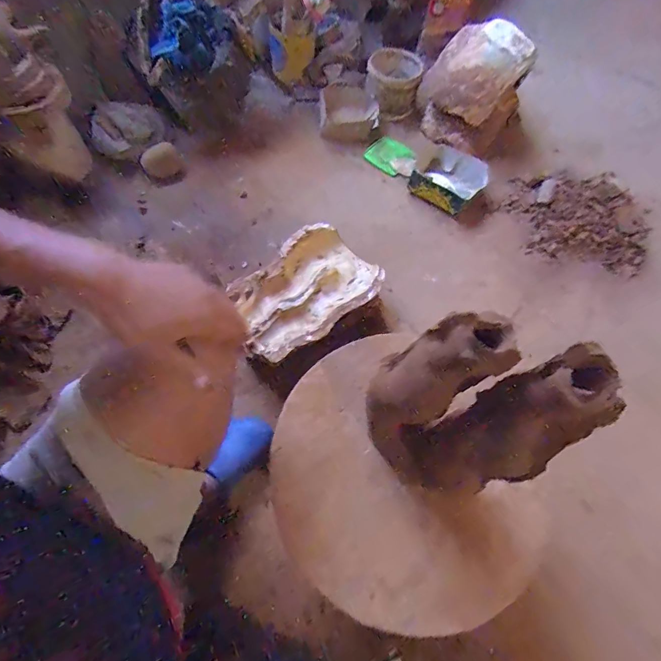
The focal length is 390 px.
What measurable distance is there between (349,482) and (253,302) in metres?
0.443

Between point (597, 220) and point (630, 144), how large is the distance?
379 mm

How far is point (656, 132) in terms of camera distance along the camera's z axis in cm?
121.3

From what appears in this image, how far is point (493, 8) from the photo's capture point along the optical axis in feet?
4.296

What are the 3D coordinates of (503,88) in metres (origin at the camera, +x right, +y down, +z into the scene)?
(0.507, -0.710, 1.133)

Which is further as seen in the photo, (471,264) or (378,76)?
(378,76)

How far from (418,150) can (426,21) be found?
19.91 inches

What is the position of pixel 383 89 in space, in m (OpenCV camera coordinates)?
(0.174, -0.798, 1.281)

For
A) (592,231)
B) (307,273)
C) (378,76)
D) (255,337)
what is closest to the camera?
(255,337)

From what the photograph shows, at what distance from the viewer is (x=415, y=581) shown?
0.500m

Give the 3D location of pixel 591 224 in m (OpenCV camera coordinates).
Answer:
(0.746, -0.304, 1.107)

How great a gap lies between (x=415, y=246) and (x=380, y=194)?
204 mm

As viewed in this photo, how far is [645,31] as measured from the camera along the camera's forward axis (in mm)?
1156

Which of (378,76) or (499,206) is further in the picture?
(378,76)

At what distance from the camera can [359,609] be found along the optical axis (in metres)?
0.486

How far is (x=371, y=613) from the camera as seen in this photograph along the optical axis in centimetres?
48.4

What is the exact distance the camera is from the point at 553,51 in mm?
1312

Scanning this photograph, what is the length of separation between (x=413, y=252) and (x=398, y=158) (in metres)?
0.329

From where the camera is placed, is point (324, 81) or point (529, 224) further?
point (324, 81)

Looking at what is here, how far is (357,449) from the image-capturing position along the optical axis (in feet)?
1.847

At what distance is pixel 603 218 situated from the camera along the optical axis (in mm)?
1117

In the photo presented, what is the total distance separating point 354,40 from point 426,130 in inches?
17.03

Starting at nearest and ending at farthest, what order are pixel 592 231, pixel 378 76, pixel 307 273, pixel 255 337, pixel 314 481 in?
pixel 314 481
pixel 255 337
pixel 307 273
pixel 592 231
pixel 378 76
